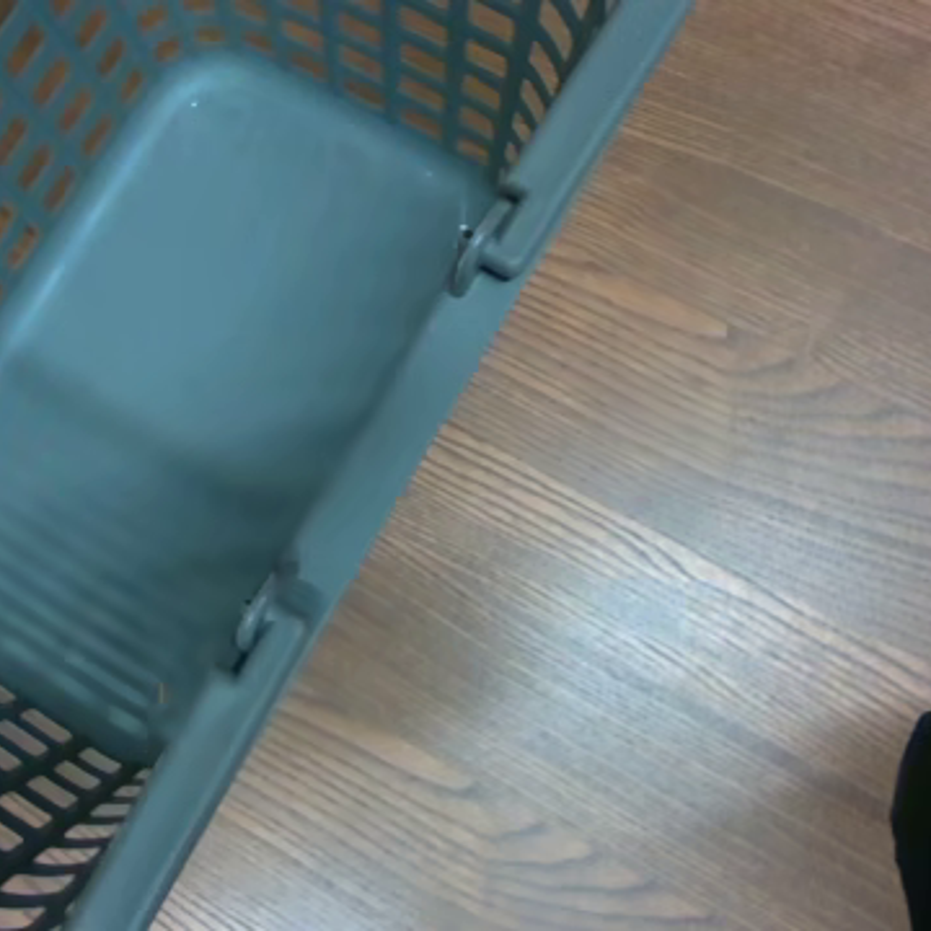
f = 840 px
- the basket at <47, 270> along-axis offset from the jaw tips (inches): 15.7
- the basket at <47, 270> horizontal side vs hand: left
